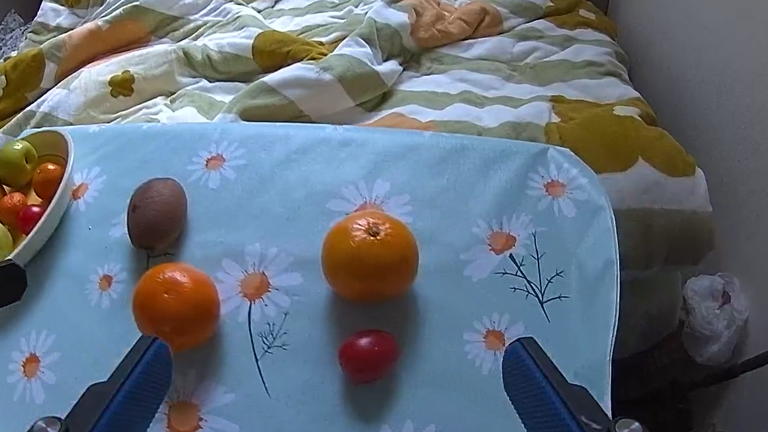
Checking the red tomato at x=367, y=356 against the green apple at x=18, y=160, the farther from the camera turns out to be the green apple.
Measured across, the small orange at x=367, y=252 comes to 2.3in.
Measured from the camera, the bowl is 14.7in away.
